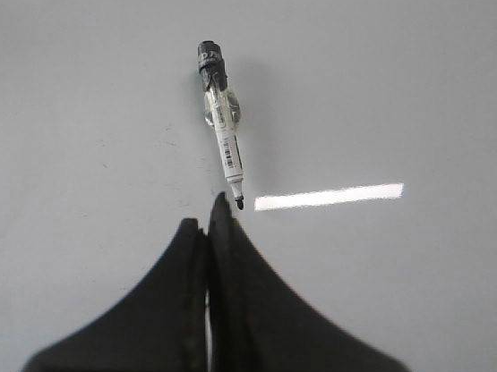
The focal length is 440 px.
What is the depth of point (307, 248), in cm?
34.5
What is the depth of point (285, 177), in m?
0.357
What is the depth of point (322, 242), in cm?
34.5
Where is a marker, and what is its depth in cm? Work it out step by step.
Location: (221, 102)
Edge pixels: (213, 42), (233, 192)
Size in pixels = sqrt((233 - 213)^2 + (192 - 42)^2) = 151 px
Real size ≈ 11.8 cm
Depth = focal length * real size / size in pixels = 440 * 11.8 / 151 = 34.4 cm
